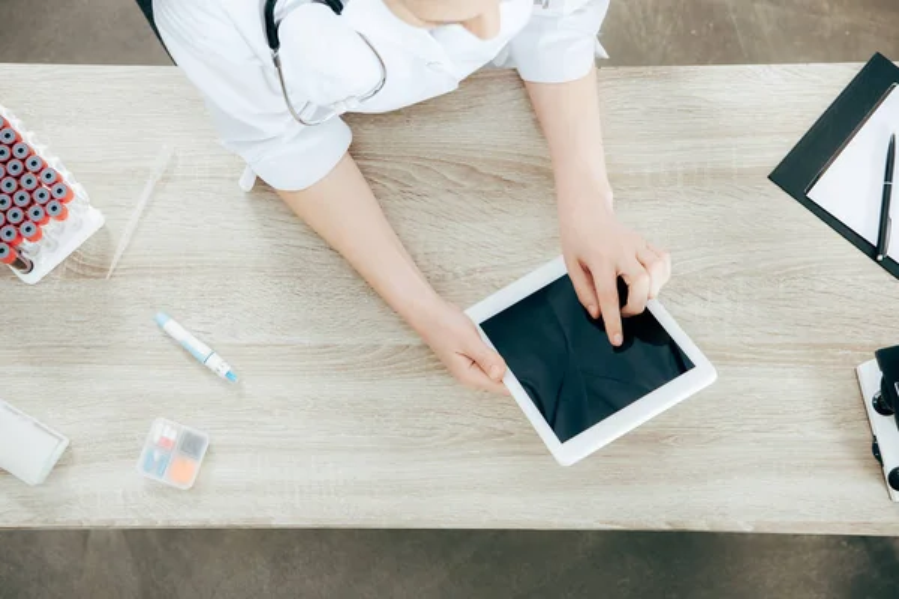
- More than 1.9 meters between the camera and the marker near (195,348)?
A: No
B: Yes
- A
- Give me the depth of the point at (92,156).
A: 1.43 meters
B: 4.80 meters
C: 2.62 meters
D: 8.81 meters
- A
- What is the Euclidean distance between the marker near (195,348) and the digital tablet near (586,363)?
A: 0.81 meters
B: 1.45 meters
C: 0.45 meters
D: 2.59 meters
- C
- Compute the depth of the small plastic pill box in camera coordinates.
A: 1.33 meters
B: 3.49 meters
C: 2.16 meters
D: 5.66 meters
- A
